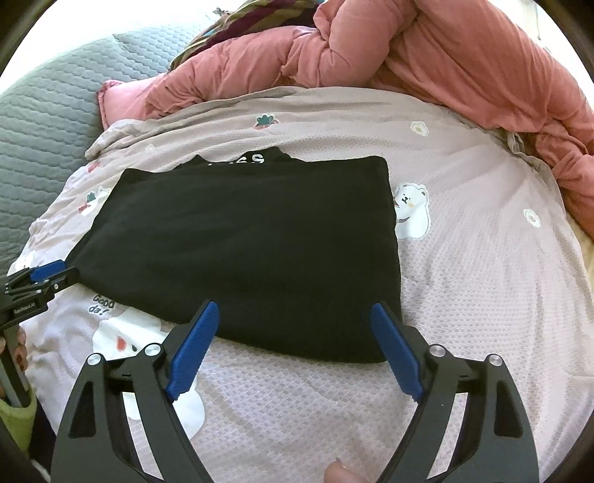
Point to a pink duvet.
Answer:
[408,56]

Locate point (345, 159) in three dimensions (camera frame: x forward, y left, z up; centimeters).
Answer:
(25.1, -6.0, 9.9)

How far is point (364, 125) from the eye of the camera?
338 mm

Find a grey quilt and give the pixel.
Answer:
(45,119)

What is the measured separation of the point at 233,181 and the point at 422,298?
24.4 cm

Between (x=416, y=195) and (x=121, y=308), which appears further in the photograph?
(x=416, y=195)

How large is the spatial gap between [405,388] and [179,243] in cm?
20.8

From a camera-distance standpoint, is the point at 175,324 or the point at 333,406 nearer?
the point at 333,406

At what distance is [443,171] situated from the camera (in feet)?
0.805

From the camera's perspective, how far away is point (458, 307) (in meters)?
0.141

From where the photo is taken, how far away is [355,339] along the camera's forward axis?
13.6 centimetres

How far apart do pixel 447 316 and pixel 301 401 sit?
12.2cm

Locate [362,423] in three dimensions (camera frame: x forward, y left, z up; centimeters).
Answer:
(10.4, -4.1, -11.0)

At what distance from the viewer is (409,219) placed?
0.692 ft

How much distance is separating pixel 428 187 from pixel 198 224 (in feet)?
0.865

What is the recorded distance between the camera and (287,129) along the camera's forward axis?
1.159ft

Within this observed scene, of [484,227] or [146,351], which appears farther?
[484,227]

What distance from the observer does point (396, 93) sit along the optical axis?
0.361m

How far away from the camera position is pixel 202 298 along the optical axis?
16.0 centimetres
